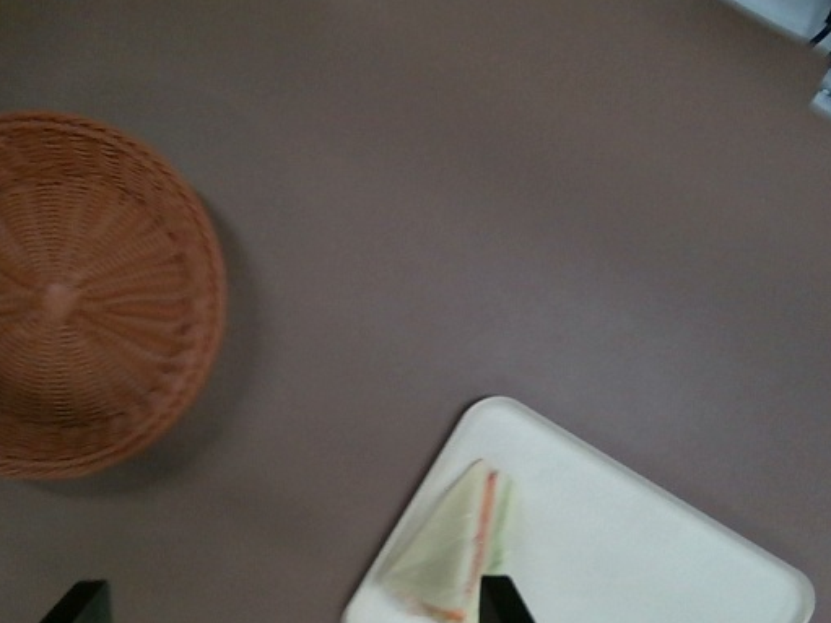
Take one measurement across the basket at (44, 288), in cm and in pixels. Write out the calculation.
Physical size ~ 28.9 cm
Edges: (42, 113), (42, 477)
Apparent size = 477 - 113 = 364 px
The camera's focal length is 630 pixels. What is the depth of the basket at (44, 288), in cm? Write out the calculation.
Distance from the camera = focal length * physical size / apparent size = 630 * 28.9 / 364 = 50.0 cm
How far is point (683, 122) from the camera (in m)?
0.57
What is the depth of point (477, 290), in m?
0.57
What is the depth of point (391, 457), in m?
0.57
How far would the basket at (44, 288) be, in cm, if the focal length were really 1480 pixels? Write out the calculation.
Distance from the camera = focal length * physical size / apparent size = 1480 * 28.9 / 364 = 117.5 cm
